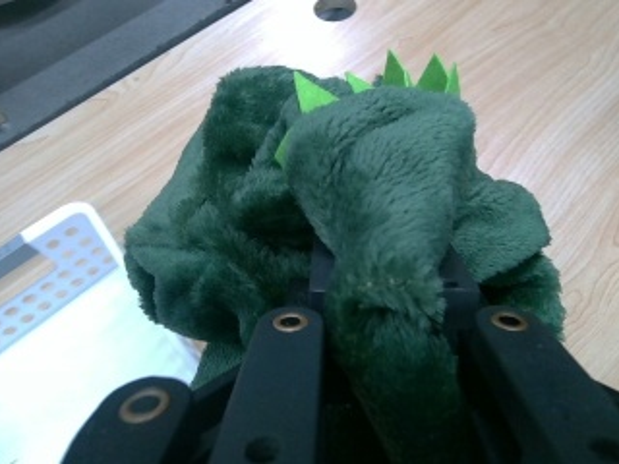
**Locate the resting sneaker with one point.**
No resting sneaker in view.

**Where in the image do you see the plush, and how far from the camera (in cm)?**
(378,174), 8.0 centimetres

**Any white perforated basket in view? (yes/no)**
Yes.

